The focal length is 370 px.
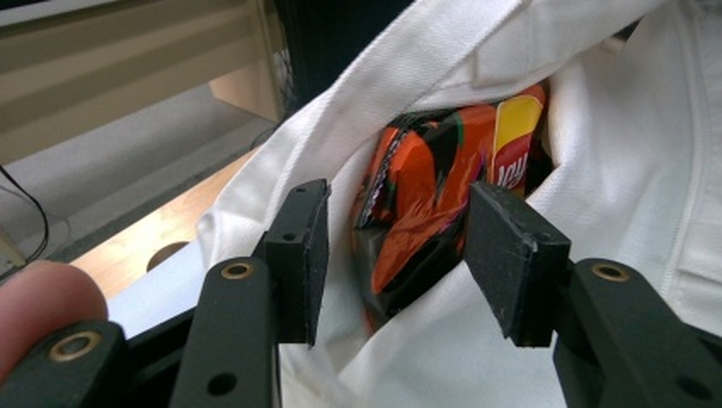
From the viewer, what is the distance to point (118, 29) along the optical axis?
3.948 ft

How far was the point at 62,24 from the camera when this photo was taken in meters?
1.086

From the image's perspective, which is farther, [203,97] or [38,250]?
[203,97]

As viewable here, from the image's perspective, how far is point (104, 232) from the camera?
1.369 metres

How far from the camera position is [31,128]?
1.121 m

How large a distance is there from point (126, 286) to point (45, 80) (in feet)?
3.789

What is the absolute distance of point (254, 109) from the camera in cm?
198.0

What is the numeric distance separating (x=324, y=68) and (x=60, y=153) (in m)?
1.421

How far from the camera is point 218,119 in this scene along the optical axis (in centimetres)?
198.2

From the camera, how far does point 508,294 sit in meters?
0.081

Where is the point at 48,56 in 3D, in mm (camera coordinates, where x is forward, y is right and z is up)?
(1088, -923, 436)

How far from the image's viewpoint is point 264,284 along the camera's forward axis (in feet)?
0.223

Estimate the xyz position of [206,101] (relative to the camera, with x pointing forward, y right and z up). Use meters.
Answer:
(2.148, -0.888, 0.598)

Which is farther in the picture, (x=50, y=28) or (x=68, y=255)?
(x=68, y=255)

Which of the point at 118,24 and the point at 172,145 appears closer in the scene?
the point at 118,24

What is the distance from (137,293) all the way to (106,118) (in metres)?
1.256

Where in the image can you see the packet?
[426, 223]

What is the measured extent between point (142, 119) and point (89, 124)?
84.3 cm
